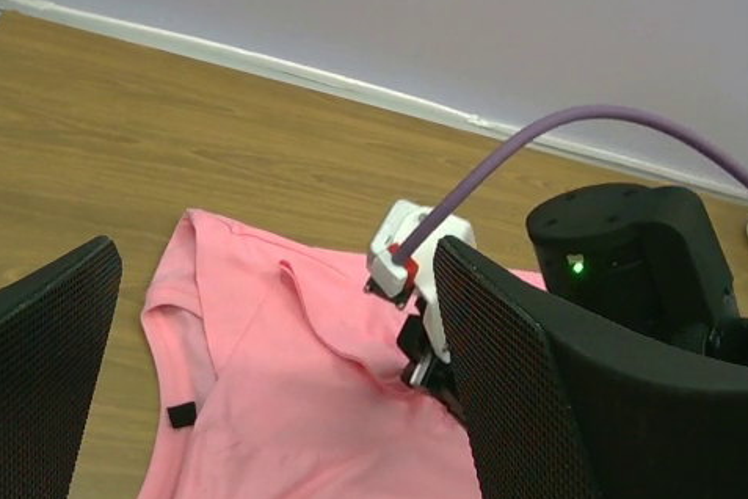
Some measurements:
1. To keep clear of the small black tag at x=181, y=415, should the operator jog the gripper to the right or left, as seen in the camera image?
right
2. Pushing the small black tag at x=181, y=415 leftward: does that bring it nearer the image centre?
no
